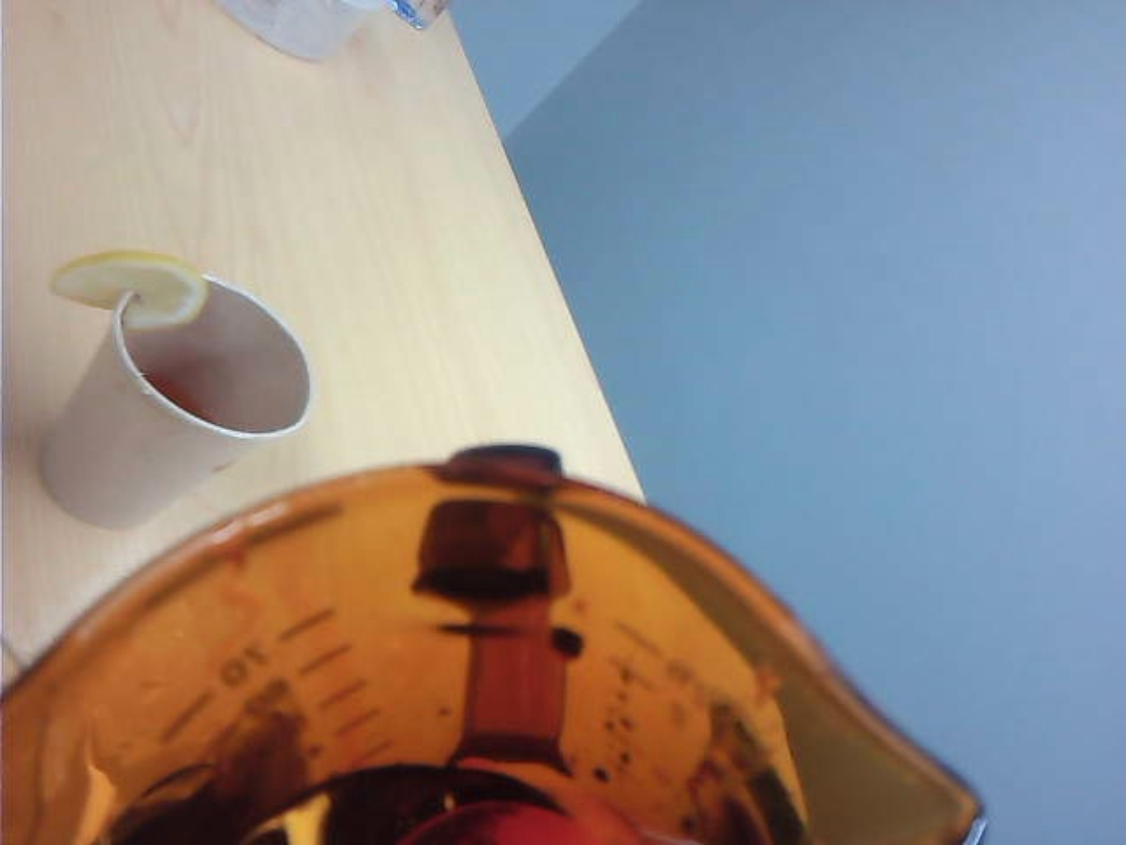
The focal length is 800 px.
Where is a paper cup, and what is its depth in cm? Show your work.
Position in the image: (146, 432)
Edge pixels: (41, 465), (278, 322)
Size in pixels = √((278 - 41)² + (465 - 322)²) = 277 px
Actual size ≈ 10.7 cm
Distance from the camera = focal length · actual size / size in pixels = 800 · 10.7 / 277 = 30.9 cm
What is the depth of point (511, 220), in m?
0.80
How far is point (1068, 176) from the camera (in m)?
1.57
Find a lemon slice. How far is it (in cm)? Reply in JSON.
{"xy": [169, 289], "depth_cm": 28.6}
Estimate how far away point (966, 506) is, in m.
1.53
